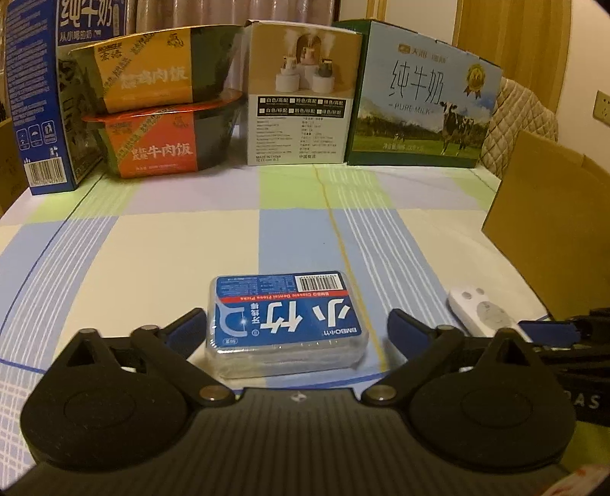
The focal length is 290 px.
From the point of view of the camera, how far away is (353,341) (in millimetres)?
137

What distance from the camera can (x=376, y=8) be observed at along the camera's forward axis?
63.3 centimetres

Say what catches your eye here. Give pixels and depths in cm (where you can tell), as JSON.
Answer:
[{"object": "checked tablecloth", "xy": [152, 248], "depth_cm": 21.4}, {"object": "green milk carton", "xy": [423, 95], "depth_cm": 32.3}, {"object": "blue milk carton", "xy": [38, 95]}, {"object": "humidifier box", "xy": [300, 95], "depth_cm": 29.9}]

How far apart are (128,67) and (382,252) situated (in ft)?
0.99

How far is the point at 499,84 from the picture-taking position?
33.0 centimetres

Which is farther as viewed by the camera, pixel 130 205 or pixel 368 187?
pixel 368 187

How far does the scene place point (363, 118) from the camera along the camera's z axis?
12.98 inches

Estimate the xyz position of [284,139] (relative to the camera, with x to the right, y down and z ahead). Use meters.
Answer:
(-0.016, -0.124, 0.330)

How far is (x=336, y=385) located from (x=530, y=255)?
22.6 cm

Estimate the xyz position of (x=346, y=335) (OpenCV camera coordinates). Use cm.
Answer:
(2.4, 4.7, 13.6)

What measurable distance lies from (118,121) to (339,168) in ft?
0.89

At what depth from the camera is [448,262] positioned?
9.15 inches

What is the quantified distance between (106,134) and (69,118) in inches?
2.78

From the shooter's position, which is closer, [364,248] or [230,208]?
[364,248]

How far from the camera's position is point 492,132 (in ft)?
1.60

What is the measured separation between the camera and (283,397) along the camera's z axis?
58 millimetres

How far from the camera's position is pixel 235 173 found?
1.054 ft

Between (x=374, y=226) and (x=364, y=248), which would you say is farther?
(x=374, y=226)
